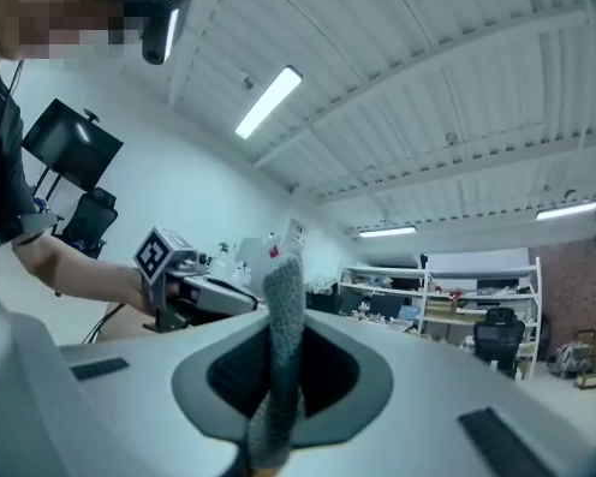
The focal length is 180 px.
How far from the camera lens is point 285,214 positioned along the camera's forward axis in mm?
3228

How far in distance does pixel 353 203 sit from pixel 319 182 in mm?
833

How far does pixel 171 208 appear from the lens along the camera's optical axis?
6.627 ft

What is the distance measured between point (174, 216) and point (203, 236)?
458 mm

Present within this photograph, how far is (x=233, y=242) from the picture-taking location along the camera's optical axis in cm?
255.9

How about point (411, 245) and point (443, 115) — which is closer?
point (443, 115)

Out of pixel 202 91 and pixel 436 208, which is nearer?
pixel 202 91

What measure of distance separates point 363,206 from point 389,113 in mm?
1974

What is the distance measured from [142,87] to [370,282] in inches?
211.18

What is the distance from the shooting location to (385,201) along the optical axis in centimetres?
305.7

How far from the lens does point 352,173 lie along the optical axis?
257.4cm

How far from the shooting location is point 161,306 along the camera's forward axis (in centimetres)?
21.3

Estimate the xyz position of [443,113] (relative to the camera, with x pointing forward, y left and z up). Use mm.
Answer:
(1322, -1530, 1227)

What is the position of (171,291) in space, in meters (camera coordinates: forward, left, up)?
(0.218, 0.173, -0.077)

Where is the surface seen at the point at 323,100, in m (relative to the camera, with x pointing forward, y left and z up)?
(1.639, -0.299, 1.492)

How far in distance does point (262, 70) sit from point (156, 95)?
1752 millimetres

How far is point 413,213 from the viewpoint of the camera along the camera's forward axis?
10.297 feet

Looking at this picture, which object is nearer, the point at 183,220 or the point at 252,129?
the point at 252,129

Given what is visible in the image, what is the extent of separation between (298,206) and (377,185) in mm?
1455

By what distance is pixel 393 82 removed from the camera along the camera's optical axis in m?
1.121

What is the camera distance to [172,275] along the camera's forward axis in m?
0.215

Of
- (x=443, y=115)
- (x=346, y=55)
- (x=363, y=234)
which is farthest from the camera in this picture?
(x=363, y=234)

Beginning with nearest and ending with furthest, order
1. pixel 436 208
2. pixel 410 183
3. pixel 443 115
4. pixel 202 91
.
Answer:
pixel 443 115, pixel 202 91, pixel 410 183, pixel 436 208
